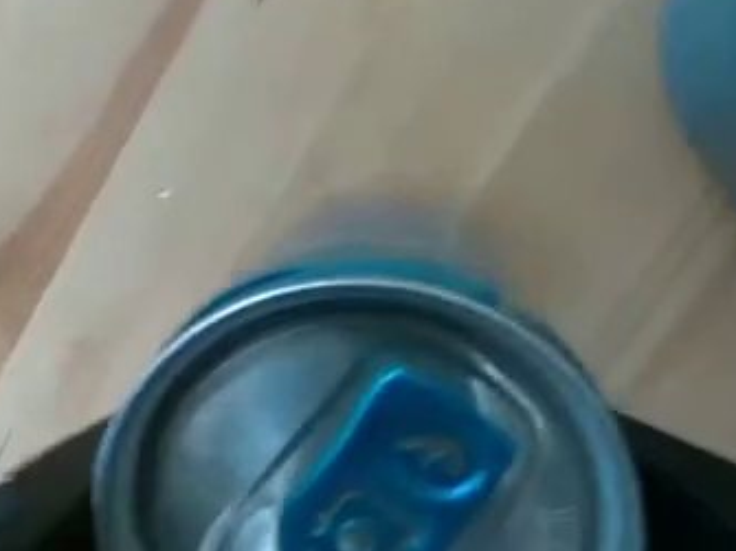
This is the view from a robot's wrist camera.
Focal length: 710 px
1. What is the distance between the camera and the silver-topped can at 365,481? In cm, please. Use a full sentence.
The camera sees the silver-topped can at 365,481 at a depth of 6.6 cm.
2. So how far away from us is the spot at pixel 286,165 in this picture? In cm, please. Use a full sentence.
The distance between the lens and the spot at pixel 286,165 is 19.2 cm.
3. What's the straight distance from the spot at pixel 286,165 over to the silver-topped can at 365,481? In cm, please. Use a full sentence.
Going straight from the spot at pixel 286,165 to the silver-topped can at 365,481 covers 13.7 cm.
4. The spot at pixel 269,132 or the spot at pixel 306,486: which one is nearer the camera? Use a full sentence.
Between the spot at pixel 269,132 and the spot at pixel 306,486, the one that comes first in depth is the spot at pixel 306,486.
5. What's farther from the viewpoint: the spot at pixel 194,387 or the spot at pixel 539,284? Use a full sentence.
Seen from the camera, of the spot at pixel 194,387 and the spot at pixel 539,284 the further one is the spot at pixel 539,284.
